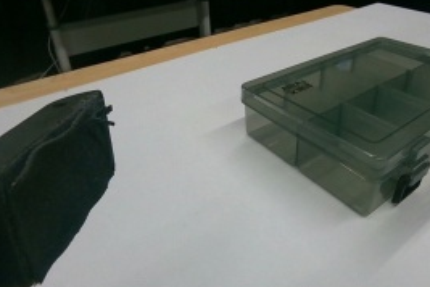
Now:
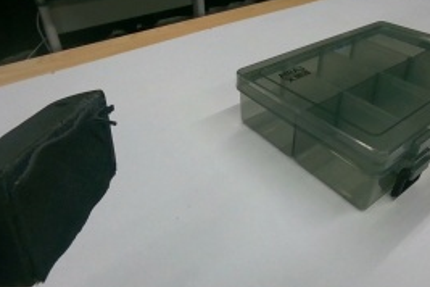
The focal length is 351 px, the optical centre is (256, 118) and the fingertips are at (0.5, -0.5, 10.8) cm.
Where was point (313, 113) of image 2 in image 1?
[315, 123]
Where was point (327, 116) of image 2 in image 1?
[329, 126]
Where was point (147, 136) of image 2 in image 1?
[155, 149]
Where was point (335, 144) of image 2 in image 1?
[338, 152]
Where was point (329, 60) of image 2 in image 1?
[330, 74]
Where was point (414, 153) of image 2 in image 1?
[413, 160]
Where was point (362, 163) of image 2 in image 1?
[363, 170]
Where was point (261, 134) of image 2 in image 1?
[266, 145]
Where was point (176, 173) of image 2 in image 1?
[183, 183]
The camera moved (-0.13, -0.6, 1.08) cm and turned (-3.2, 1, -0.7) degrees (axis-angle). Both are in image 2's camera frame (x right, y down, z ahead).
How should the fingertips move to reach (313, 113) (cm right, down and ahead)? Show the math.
Same point in image 1: (315, 123)
Lens distortion: small
Corrected for the turn = (315, 123) rotated by (3.2, -1, 0.7) degrees = (309, 104)
Parallax in y = 104 − 113 = -9 px, too small to triangulate
Estimated depth ≈ 22.7 cm
Right of the camera = (x − centre x) × depth / focal length = (313 − 256) × 22.7 / 351 = 3.7 cm
Down from the camera = (y − centre y) × depth / focal length = (113 − 118) × 22.7 / 351 = -0.3 cm
Offset = (right, down, depth) − fingertips = (3.7, -0.3, 22.7) − (0.5, -0.5, 10.8) = (3.2, 0.2, 11.9) cm
If I closed now, would that point be between the fingertips? no
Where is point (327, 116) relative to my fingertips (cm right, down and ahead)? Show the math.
Same point in image 1: (329, 126)
Lens distortion: small
Corrected for the turn = (329, 126) rotated by (3.2, -1, 0.7) degrees = (323, 107)
Parallax in y = 107 − 116 = -9 px, too small to triangulate
Estimated depth ≈ 22.4 cm
Right of the camera = (x − centre x) × depth / focal length = (327 − 256) × 22.4 / 351 = 4.5 cm
Down from the camera = (y − centre y) × depth / focal length = (116 − 118) × 22.4 / 351 = -0.1 cm
Offset = (right, down, depth) − fingertips = (4.5, -0.1, 22.4) − (0.5, -0.5, 10.8) = (4.0, 0.4, 11.6) cm
If I closed now, would that point be between the fingertips? no
